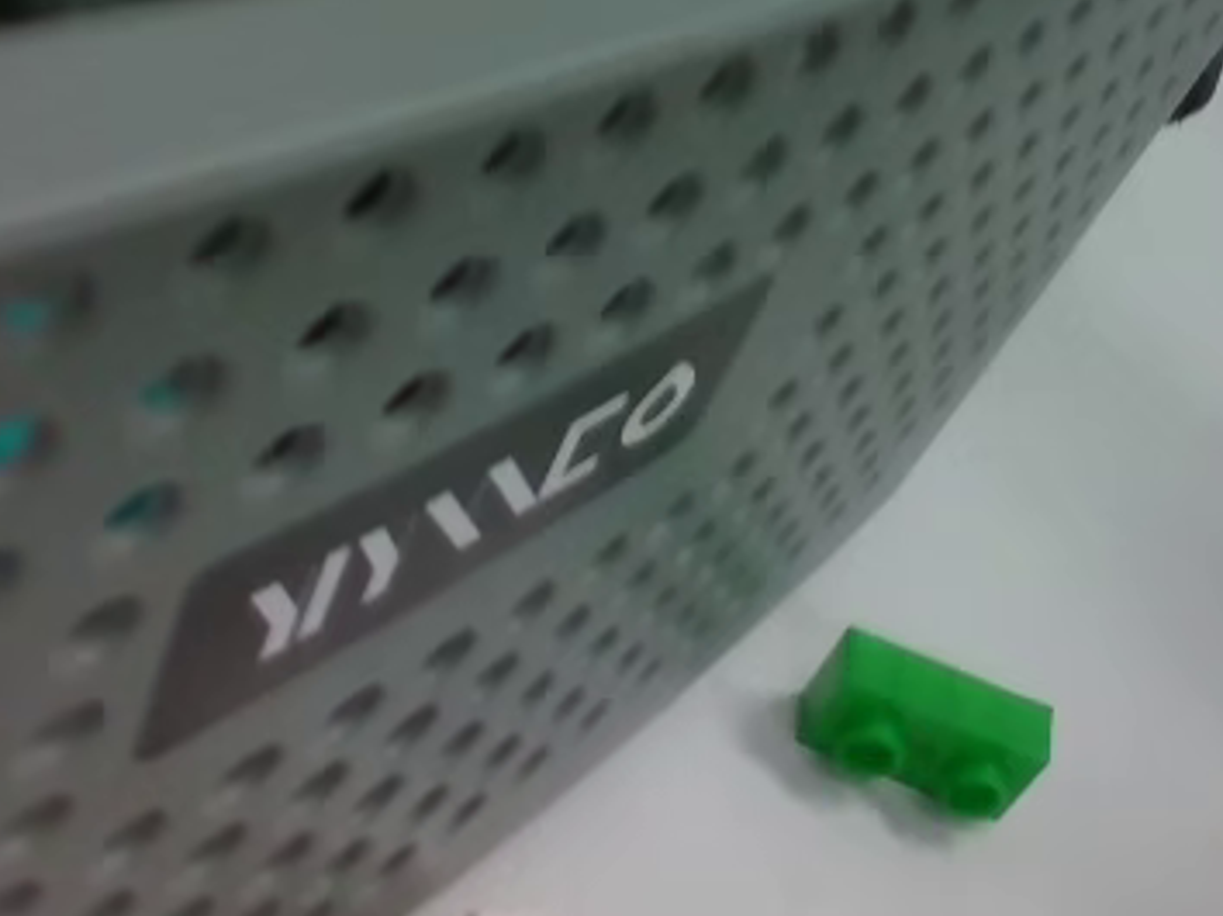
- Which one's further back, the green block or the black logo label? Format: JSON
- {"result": "green block"}
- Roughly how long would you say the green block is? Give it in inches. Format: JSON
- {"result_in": 1.3}
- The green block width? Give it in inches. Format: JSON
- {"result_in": 0.7}
